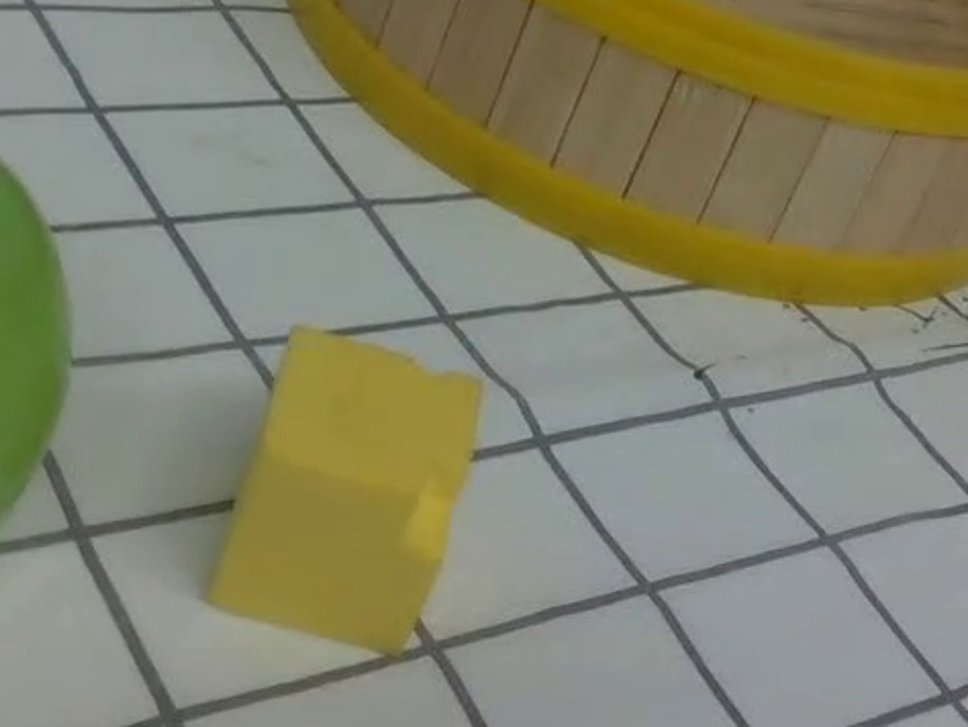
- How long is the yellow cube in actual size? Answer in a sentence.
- The physical length of the yellow cube comes to roughly 48 millimetres.
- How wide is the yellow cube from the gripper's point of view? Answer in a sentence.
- Width-wise, the yellow cube comes in at 33 millimetres.
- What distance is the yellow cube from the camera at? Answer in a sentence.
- The yellow cube lies at roughly 298 millimetres from the camera.
